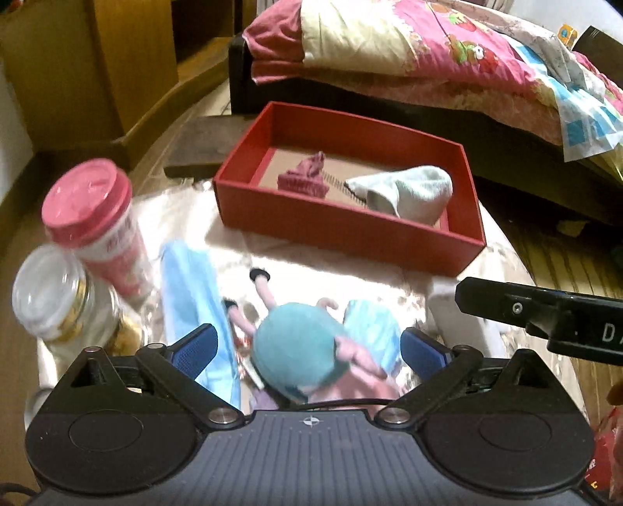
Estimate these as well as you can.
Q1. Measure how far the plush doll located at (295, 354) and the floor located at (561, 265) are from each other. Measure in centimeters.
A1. Best guess: 99.9 centimeters.

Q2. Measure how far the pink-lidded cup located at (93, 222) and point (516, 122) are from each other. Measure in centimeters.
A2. Best guess: 68.8 centimeters.

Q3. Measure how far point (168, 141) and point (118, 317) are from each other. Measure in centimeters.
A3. Best guess: 81.0 centimeters.

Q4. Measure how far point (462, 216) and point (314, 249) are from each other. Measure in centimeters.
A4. Best guess: 18.3 centimeters.

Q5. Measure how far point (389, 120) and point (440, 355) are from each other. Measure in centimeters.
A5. Best guess: 50.8 centimeters.

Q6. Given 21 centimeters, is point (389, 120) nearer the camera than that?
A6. nope

